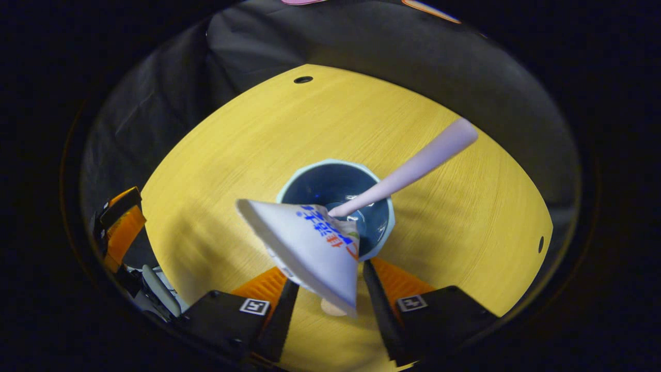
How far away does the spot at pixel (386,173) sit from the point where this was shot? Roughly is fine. Around 25 cm.
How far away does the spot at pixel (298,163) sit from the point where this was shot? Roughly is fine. Around 27 cm.
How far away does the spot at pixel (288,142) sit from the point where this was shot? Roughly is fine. Around 28 cm.
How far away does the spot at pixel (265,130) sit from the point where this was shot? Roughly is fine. Around 30 cm.
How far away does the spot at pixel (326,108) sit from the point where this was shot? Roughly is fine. Around 31 cm.
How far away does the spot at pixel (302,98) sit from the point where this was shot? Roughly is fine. Around 33 cm.
